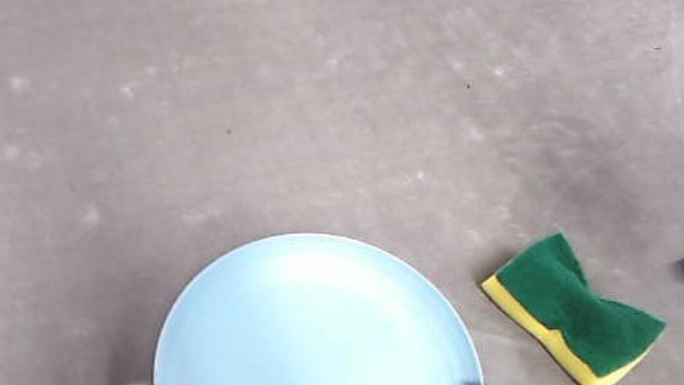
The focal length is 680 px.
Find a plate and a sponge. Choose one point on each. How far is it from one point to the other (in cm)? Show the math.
Plate: at (316, 369), depth ≈ 43.7 cm
Sponge: at (599, 336), depth ≈ 45.0 cm
Gap in the image plane ≈ 18.8 cm
Depth gap = 45.0 - 43.7 = 1.3 cm
Straight-line distance = √(gap in the image plane² + depth gap²) = √(18.8² + 1.3²) = 18.8 cm
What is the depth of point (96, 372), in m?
0.420
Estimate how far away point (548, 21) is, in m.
0.698
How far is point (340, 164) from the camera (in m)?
0.548
